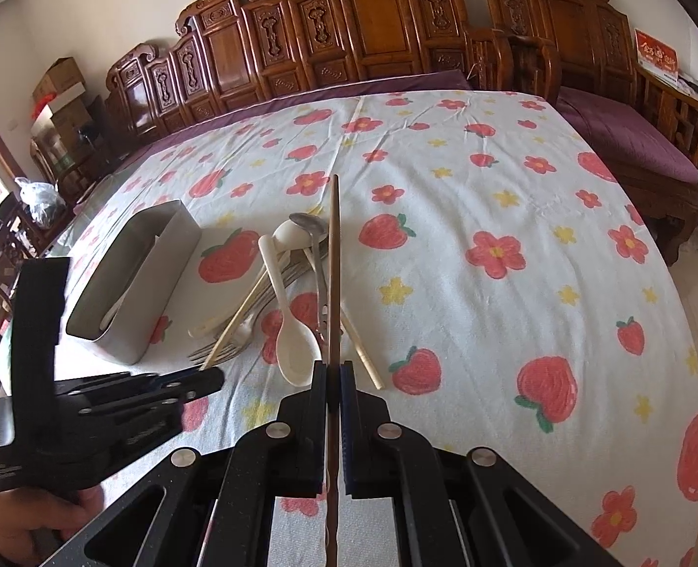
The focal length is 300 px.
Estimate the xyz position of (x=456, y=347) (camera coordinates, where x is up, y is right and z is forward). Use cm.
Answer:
(-4.5, 7.6, 20.3)

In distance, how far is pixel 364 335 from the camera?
0.738ft

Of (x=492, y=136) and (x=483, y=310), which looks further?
(x=492, y=136)

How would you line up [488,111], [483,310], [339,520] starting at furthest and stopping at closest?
1. [488,111]
2. [483,310]
3. [339,520]

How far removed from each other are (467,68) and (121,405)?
52.93 inches

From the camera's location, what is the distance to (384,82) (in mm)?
948

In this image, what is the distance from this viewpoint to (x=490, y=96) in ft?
1.582

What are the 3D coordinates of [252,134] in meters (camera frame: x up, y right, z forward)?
(0.319, -0.199, 0.565)

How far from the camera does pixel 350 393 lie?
3.82 inches

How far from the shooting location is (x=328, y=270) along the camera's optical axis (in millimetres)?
272

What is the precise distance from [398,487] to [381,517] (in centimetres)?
12.0

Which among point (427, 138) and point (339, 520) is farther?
point (427, 138)

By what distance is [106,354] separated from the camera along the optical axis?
229mm

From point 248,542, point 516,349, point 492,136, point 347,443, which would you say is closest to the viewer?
point 248,542

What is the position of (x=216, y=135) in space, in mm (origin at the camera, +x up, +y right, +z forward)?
(373, -322, 639)

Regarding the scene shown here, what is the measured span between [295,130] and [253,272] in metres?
0.356

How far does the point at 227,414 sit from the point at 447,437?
0.526 ft

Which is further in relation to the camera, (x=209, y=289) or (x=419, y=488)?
(x=209, y=289)

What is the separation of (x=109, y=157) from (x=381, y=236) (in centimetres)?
205.9

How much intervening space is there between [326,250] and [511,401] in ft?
0.678

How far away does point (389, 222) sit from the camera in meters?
0.296

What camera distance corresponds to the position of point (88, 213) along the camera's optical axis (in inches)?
25.48

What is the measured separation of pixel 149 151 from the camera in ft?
4.126
